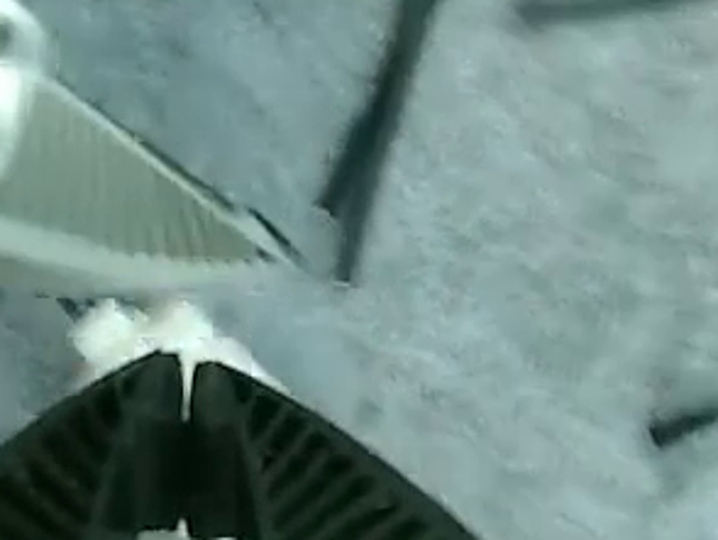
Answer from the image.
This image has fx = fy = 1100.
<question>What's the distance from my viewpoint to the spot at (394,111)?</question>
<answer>The spot at (394,111) sits about 9.3 inches away.</answer>
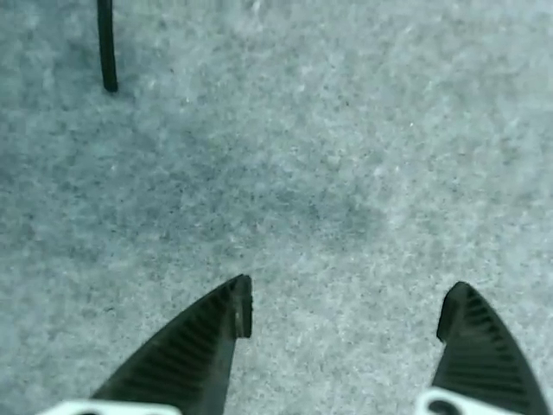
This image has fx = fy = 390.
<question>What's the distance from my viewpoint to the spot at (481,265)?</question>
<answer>The spot at (481,265) sits about 6.0 inches away.</answer>
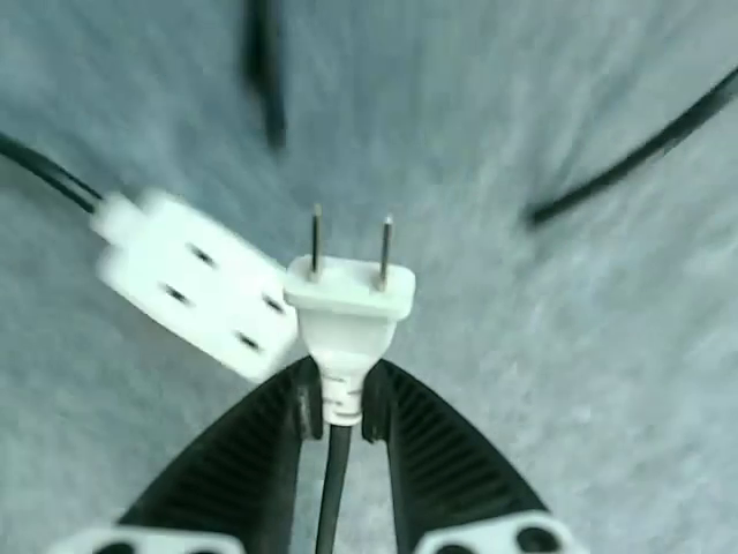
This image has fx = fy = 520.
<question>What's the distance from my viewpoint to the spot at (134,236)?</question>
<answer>The spot at (134,236) sits about 5.2 inches away.</answer>
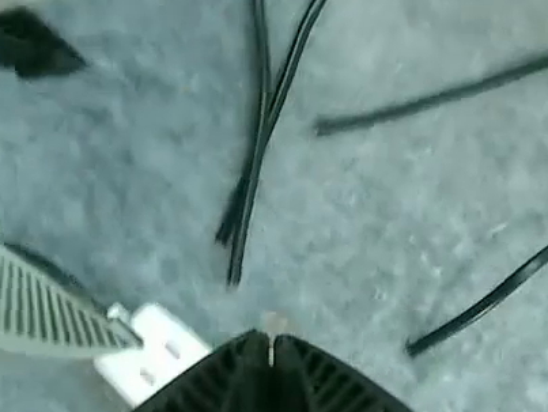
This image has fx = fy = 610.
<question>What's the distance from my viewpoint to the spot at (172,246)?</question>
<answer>The spot at (172,246) sits about 9.4 inches away.</answer>
